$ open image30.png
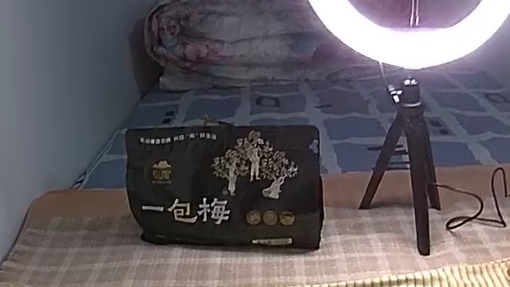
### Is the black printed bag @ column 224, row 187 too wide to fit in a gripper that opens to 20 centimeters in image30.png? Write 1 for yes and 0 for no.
0

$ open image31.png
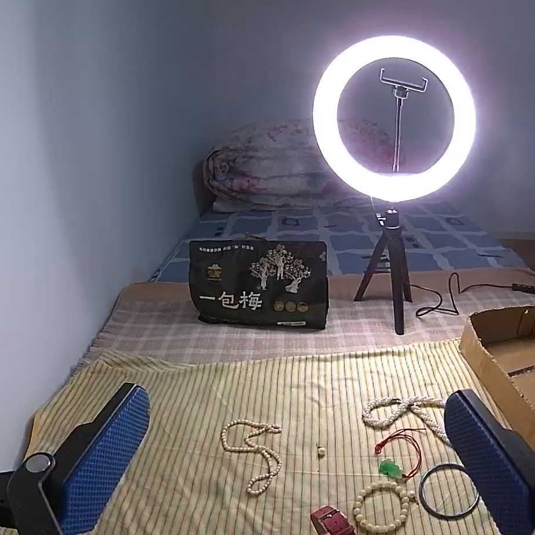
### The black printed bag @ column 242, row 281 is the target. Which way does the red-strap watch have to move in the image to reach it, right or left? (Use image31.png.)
left

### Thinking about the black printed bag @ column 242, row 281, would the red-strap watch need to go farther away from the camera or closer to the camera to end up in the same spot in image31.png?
farther

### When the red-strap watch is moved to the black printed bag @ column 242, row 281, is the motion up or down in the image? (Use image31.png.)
up

